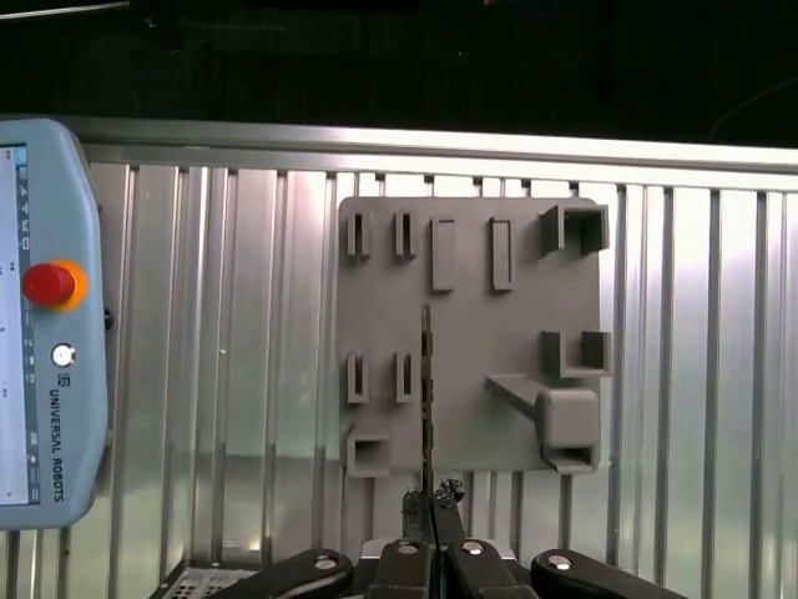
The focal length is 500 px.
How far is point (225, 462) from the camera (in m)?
0.391
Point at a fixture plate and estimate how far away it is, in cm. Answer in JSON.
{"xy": [499, 343], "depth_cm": 39.2}
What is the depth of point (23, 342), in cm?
35.3
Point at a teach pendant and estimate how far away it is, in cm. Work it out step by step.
Pixel: (44, 376)
Endpoints: (53, 121), (53, 527)
Span in the image = 527 - 121 = 406 px
True span ~ 29.1 cm
Distance = focal length * true span / span in the image = 500 * 29.1 / 406 = 35.8 cm
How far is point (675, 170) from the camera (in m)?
0.407
